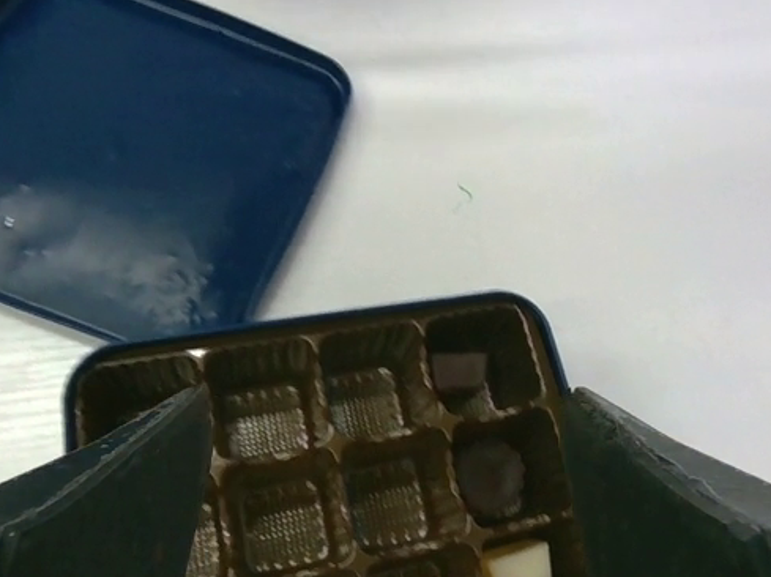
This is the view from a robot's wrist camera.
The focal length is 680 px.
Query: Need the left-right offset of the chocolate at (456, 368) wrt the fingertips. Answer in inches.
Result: Right by 1.2 inches.
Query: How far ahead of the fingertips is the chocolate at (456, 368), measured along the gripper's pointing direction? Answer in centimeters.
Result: Around 8.7 centimeters.
